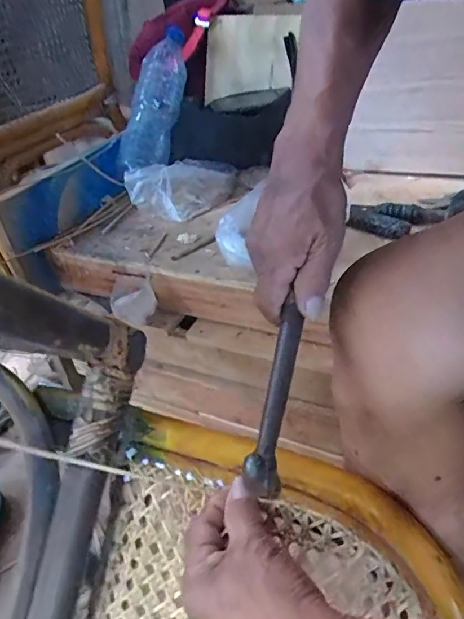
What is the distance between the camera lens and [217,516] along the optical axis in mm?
301

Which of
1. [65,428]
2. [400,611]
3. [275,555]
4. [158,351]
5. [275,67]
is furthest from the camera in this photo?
[275,67]

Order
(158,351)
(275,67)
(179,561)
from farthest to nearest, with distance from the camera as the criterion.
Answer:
(275,67) → (158,351) → (179,561)

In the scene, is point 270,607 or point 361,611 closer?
point 270,607

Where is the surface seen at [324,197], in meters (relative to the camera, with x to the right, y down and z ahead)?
(0.062, -0.075, 0.297)

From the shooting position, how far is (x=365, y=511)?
1.015 feet

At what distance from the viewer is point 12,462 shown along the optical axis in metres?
0.696

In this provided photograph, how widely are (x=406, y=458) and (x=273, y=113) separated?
62.5 cm

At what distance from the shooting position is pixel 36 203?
59.7 centimetres

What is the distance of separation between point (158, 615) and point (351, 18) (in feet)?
1.469

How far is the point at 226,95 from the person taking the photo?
82.7 cm

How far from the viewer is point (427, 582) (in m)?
0.290

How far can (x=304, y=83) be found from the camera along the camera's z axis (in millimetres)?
339

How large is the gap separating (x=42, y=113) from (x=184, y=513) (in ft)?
2.303

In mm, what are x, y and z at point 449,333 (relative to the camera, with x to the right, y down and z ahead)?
(150, 17, 307)

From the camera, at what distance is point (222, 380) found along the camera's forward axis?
1.841ft

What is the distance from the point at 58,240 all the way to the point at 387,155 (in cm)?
50.2

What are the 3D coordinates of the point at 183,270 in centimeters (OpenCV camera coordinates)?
(-5.9, -4.8, 53.7)

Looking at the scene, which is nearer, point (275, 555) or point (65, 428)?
point (275, 555)

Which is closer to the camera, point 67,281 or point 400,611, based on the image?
point 400,611

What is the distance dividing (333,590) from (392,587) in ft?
0.125

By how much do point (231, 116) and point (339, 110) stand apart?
466mm

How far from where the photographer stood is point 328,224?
0.297 meters
